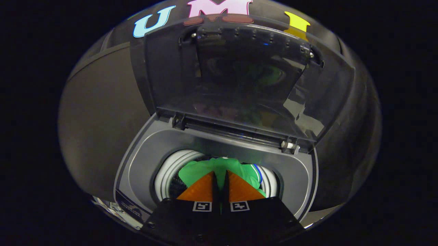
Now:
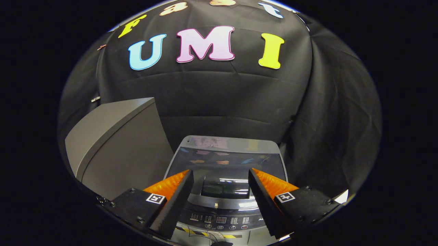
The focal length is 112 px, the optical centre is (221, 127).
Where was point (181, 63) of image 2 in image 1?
[190, 24]
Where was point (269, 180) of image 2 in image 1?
on the gripper
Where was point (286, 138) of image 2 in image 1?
hidden
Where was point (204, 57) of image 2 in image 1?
[218, 18]
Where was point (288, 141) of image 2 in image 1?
hidden
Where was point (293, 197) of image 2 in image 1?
on the gripper
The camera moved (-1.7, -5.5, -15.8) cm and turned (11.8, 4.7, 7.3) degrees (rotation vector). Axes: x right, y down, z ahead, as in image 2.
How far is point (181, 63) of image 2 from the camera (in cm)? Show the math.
Match in image 1: (190, 24)
Lens distortion: too large to triangulate
Estimated depth ≈ 54.1 cm
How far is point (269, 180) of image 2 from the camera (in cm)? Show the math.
Match in image 1: it moves with the camera, so can't triangulate
Estimated depth ≈ 10.8 cm
